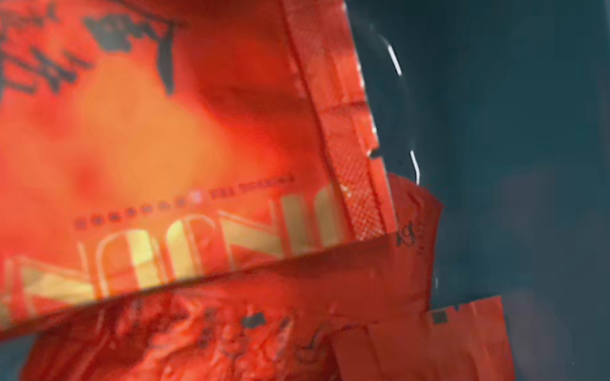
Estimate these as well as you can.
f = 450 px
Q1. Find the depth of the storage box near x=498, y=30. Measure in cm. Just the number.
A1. 10.6

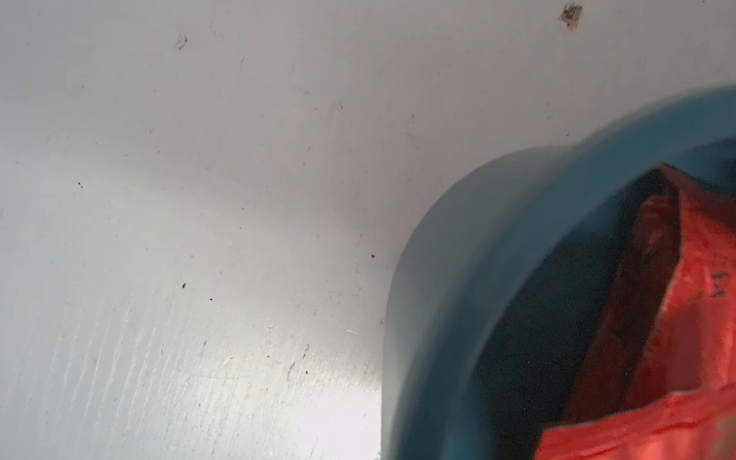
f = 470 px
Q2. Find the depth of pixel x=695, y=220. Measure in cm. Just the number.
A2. 12.0

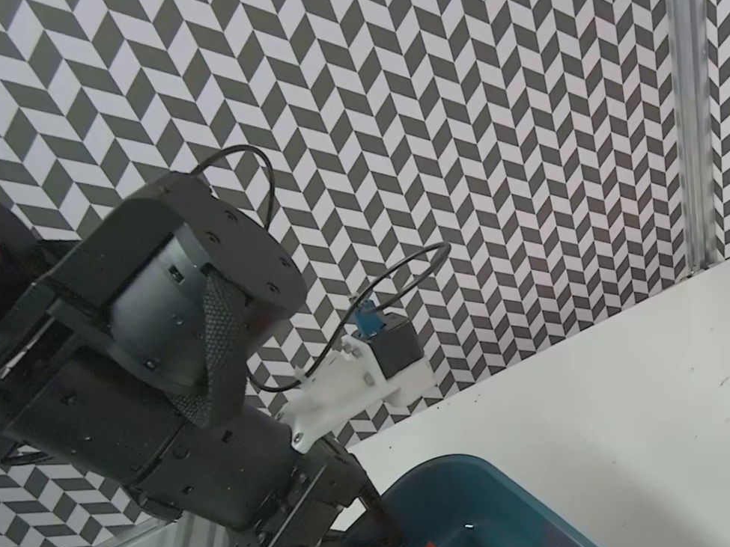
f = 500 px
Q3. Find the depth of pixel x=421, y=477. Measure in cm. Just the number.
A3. 32.7

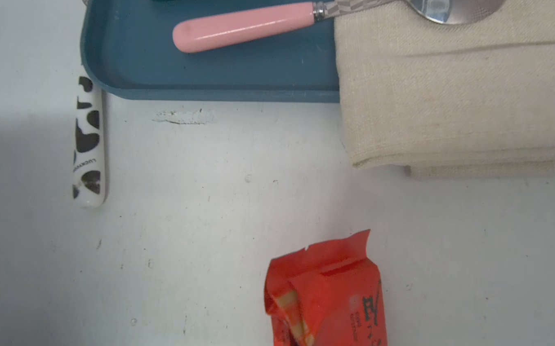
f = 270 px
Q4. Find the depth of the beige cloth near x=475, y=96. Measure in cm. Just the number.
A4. 12.6

